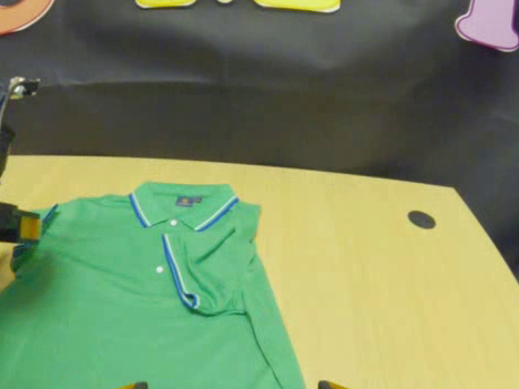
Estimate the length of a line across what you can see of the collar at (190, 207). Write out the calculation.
True span ≈ 16.8 cm
Opposite edges: (129, 204), (230, 209)
Span in the image = √((230 - 129)² + (209 - 204)²) = 101 px
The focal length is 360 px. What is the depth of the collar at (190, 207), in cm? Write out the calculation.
Depth = focal length × true span / span in the image = 360 × 16.8 / 101 = 59.9 cm
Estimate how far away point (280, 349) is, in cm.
35.8
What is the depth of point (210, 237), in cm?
51.1
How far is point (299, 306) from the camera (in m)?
0.411
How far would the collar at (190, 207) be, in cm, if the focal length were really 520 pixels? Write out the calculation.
Depth = focal length × true span / span in the image = 520 × 16.8 / 101 = 86.5 cm
